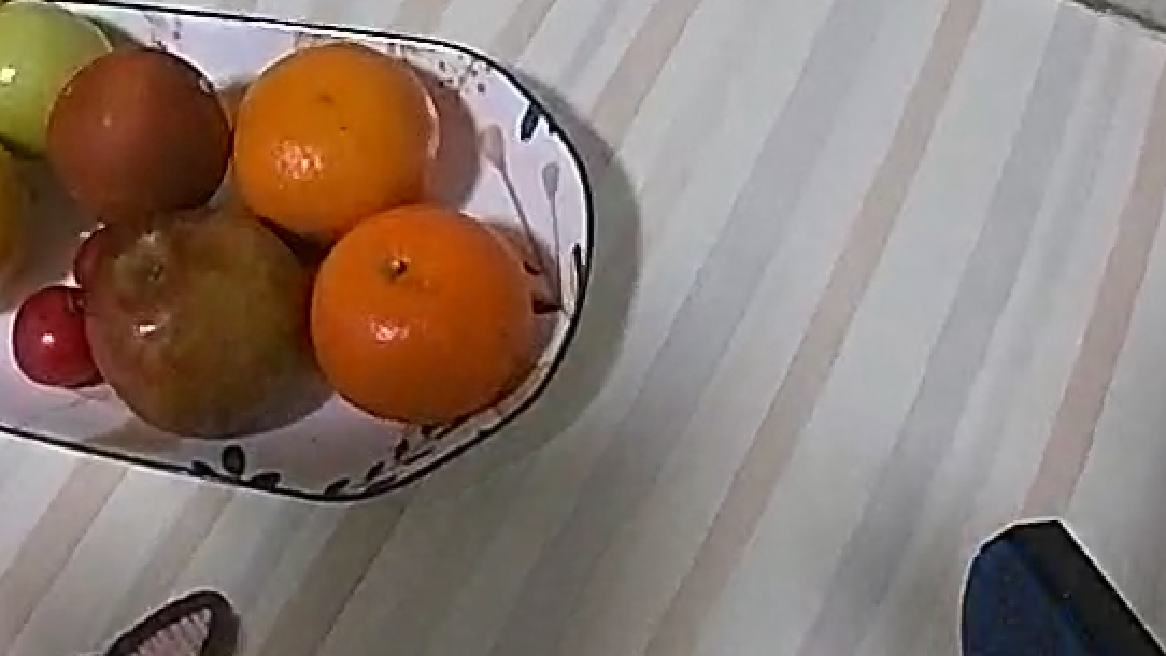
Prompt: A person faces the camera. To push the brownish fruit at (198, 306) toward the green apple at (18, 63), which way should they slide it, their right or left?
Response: Right.

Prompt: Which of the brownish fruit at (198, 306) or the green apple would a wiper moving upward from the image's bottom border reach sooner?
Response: The brownish fruit.

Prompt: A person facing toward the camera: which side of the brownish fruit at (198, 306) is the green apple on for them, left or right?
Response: Right.

